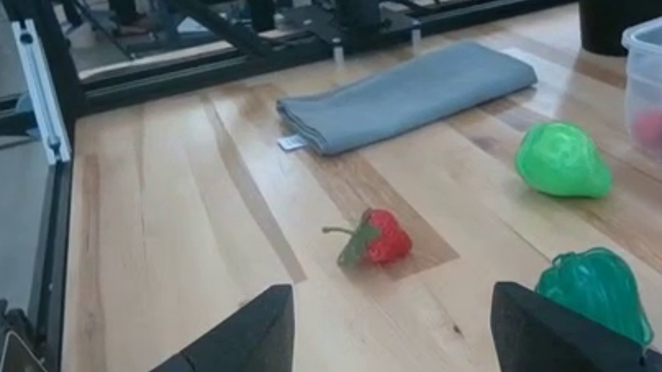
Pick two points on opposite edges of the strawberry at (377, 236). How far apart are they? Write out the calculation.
Actual size ≈ 4.0 cm
Opposite edges: (341, 252), (400, 227)
Size in the image = sqrt((400 - 341)^2 + (252 - 227)^2) = 64 px
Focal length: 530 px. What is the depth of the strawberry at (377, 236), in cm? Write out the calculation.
Distance from the camera = focal length * actual size / size in the image = 530 * 4.0 / 64 = 33.1 cm
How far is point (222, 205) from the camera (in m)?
0.401
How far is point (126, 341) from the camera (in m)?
0.293
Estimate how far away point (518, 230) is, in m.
0.340
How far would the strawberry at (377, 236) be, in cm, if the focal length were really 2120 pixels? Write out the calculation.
Distance from the camera = focal length * actual size / size in the image = 2120 * 4.0 / 64 = 132.5 cm
